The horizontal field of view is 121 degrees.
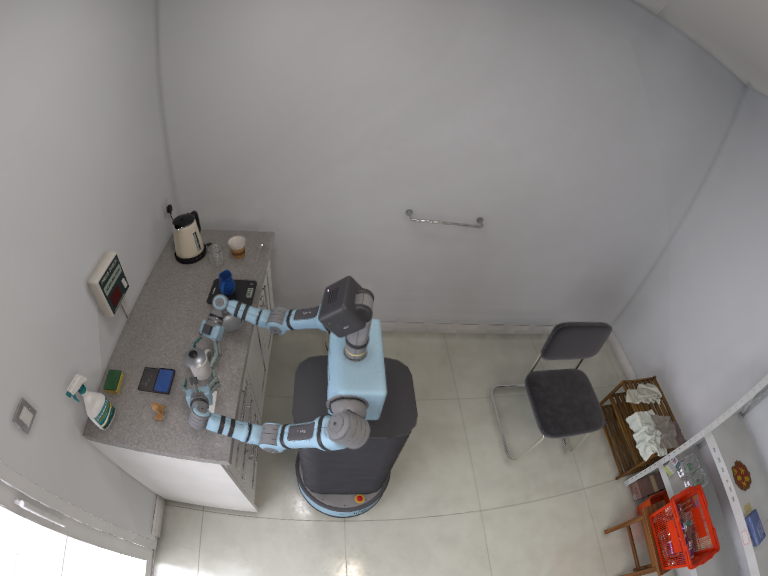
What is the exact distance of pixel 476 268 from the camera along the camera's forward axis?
7.888 ft

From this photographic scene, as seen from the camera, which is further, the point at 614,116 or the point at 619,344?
the point at 619,344

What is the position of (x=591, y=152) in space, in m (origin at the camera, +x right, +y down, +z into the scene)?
(1.229, -0.803, 1.818)

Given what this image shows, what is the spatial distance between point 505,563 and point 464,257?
1.933 metres

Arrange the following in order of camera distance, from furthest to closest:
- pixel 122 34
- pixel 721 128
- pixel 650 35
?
1. pixel 721 128
2. pixel 650 35
3. pixel 122 34

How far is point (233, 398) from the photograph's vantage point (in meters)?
1.229

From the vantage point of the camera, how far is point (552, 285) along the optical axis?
8.472 feet

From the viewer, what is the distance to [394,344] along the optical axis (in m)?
2.689

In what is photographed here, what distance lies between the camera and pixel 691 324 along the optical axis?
6.818 ft

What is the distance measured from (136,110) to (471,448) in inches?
103.76

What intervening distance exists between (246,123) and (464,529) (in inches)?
98.18

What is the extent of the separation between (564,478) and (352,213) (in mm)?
2205

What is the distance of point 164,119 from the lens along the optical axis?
1.506 metres

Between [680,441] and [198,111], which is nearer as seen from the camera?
[198,111]

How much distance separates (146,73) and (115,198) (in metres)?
0.614

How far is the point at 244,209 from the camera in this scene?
1.949 meters

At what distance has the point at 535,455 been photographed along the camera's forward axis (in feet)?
7.018

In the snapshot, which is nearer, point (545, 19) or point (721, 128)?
point (545, 19)

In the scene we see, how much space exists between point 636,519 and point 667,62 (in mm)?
2694

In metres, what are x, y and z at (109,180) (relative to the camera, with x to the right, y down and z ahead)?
(-1.109, -0.434, 1.138)

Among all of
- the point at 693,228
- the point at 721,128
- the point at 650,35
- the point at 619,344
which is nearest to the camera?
the point at 650,35

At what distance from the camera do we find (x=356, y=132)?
170.2cm

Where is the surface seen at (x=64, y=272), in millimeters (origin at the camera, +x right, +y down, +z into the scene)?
(-1094, -53, 911)
